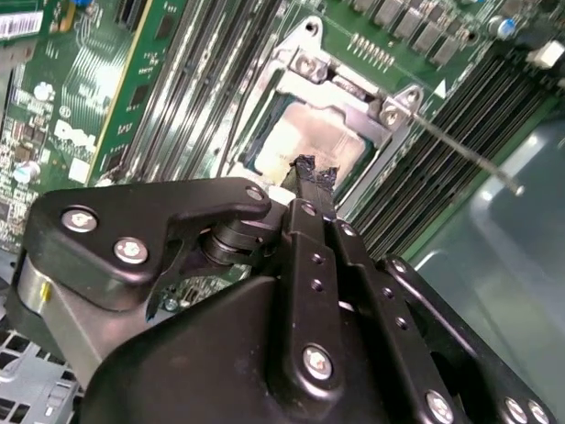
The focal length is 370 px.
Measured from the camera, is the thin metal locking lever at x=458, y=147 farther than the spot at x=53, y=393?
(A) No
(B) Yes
A
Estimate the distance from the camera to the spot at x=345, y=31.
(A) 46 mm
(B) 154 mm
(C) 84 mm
B
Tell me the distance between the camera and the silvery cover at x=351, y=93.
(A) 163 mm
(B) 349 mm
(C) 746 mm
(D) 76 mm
A
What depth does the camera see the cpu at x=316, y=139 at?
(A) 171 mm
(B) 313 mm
A
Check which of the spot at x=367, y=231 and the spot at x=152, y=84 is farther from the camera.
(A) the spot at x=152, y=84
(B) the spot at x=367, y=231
B
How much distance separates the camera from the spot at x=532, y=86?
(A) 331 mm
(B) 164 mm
B
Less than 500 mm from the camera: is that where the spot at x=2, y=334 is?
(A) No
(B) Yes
B
